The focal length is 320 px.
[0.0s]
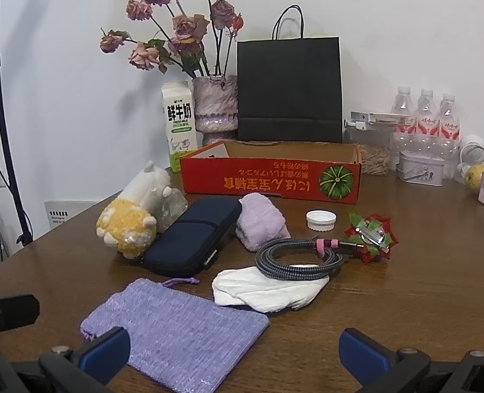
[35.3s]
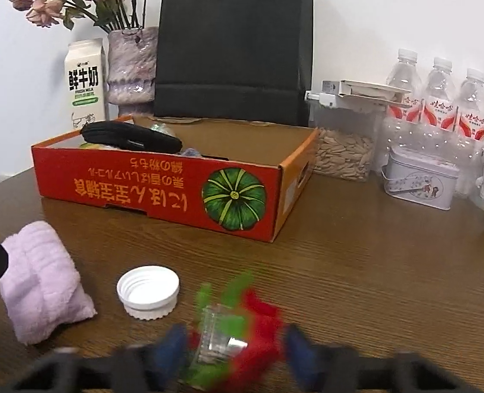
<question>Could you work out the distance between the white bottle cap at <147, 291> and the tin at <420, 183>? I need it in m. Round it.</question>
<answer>0.38</answer>
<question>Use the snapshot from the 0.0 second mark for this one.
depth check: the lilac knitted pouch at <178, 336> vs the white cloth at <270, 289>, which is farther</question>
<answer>white cloth</answer>
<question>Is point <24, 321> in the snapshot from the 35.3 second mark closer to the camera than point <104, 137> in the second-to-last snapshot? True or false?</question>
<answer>true</answer>
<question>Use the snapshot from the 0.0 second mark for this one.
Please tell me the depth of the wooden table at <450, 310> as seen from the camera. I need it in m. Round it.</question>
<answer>0.24</answer>
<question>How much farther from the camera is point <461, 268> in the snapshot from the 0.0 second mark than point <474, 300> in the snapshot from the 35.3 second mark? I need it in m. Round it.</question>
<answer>0.10</answer>
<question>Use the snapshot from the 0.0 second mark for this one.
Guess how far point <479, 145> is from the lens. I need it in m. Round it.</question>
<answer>0.63</answer>
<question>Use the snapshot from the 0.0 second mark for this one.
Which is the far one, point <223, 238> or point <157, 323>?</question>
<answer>point <223, 238></answer>
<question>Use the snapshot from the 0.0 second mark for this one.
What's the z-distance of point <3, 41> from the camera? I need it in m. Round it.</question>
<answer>1.07</answer>
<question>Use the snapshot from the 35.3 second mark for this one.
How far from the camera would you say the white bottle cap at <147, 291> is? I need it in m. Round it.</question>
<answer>0.19</answer>
